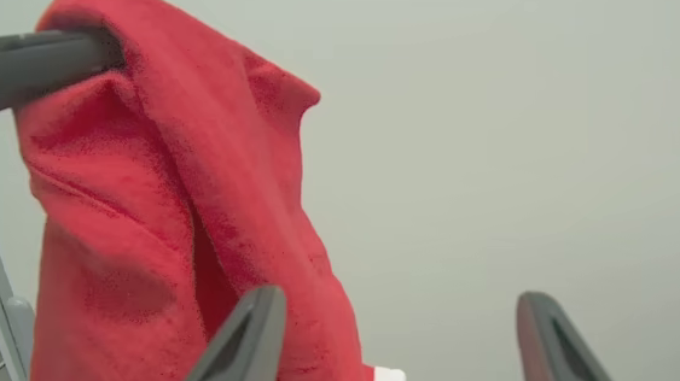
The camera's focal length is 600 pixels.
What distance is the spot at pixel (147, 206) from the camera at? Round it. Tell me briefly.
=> The spot at pixel (147, 206) lies at roughly 6 inches from the camera.
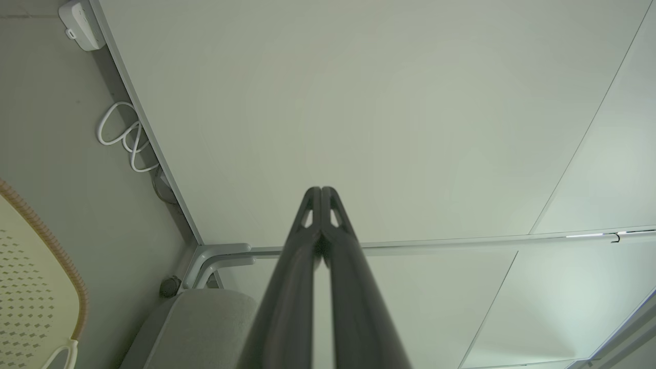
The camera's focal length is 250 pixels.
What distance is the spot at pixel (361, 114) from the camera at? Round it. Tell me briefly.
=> The spot at pixel (361, 114) lies at roughly 25 inches from the camera.
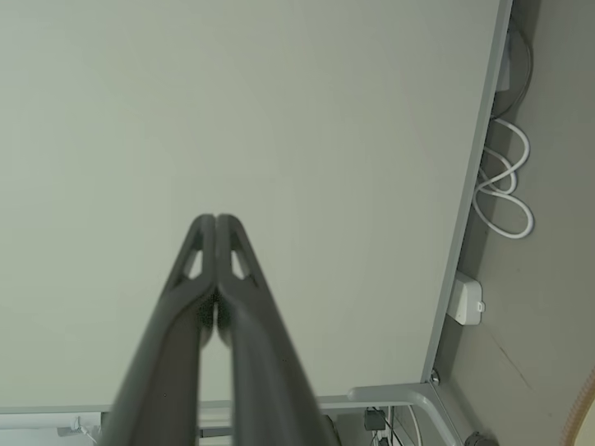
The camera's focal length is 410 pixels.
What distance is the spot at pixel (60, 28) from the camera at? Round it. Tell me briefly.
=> The spot at pixel (60, 28) lies at roughly 20 inches from the camera.
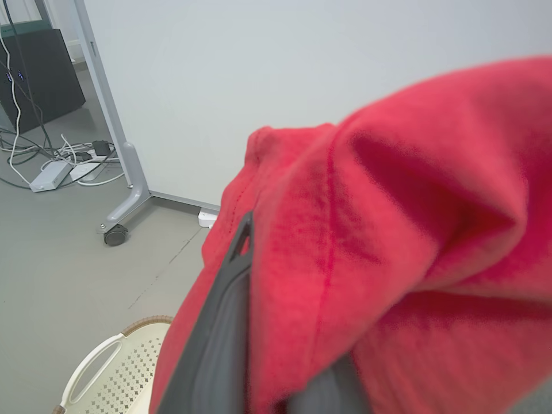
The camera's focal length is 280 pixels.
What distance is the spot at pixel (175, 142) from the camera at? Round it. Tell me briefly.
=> The spot at pixel (175, 142) lies at roughly 29 inches from the camera.
